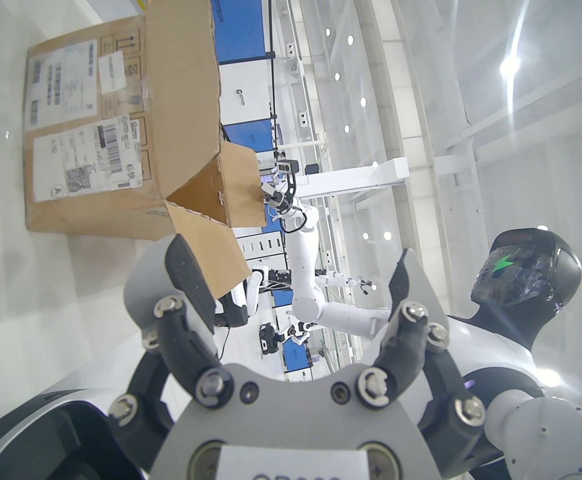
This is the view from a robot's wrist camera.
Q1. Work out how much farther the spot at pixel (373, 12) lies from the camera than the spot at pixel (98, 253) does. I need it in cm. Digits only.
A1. 414.0

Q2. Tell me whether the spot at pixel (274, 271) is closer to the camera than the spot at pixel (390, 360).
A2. No.

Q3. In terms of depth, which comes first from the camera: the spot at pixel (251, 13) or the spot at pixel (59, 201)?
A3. spot at pixel (59, 201)

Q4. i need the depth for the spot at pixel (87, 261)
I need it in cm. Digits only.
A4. 28.9

